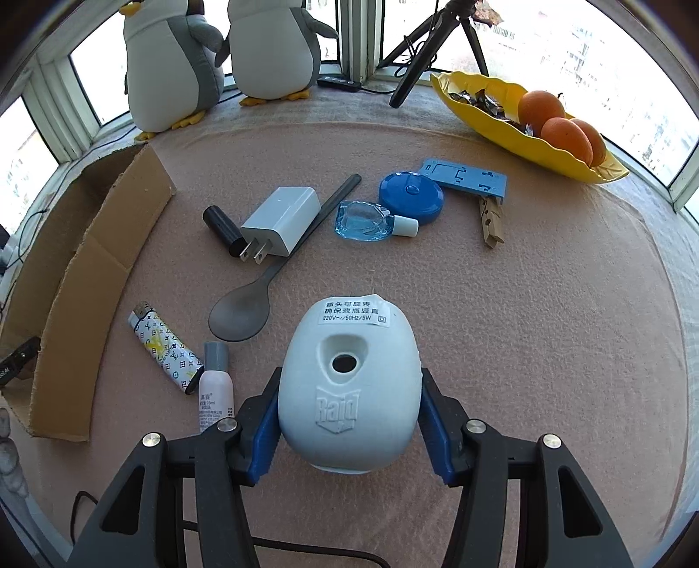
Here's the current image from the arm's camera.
Would you say pixel (307, 239) is behind the lighter near (164, 348), depth-wise, from the camera's view? Yes
How far apart are the spoon near (262, 284) and the table near (546, 328) in real space, point to point, in centimeters? Round it. 20 centimetres
Is the spoon near (262, 284) farther from the camera than pixel (423, 137), or is it the other way around? Pixel (423, 137), it's more distant.
In this image, which is closer: the table near (546, 328) or pixel (332, 351)? The closer one is pixel (332, 351).
Could you estimate how far the charger near (280, 225) is from the camera, in centimeters? Round it. I'd say 15 centimetres.
closer to camera: pixel (487, 406) or pixel (363, 440)? Pixel (363, 440) sits closer.
Tell me whether pixel (291, 88) is closer to the camera than pixel (170, 187). No
